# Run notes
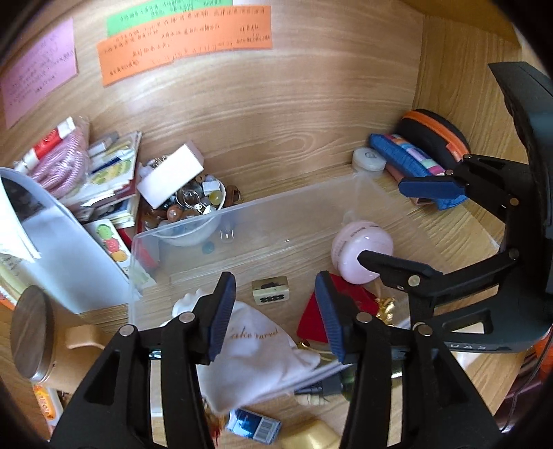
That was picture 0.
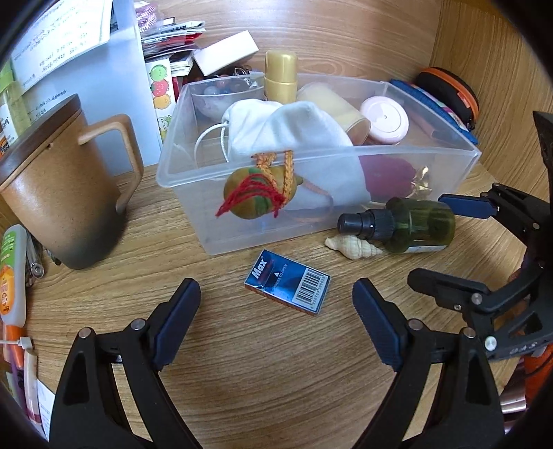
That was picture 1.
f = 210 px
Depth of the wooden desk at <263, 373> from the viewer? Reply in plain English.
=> Its depth is about 0.096 meters.
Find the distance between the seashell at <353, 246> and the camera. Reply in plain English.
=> Its depth is about 0.136 meters.
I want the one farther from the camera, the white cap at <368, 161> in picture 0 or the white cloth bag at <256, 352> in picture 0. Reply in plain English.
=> The white cap is more distant.
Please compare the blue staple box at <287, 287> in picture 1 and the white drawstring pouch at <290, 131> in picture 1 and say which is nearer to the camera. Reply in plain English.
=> That's the white drawstring pouch.
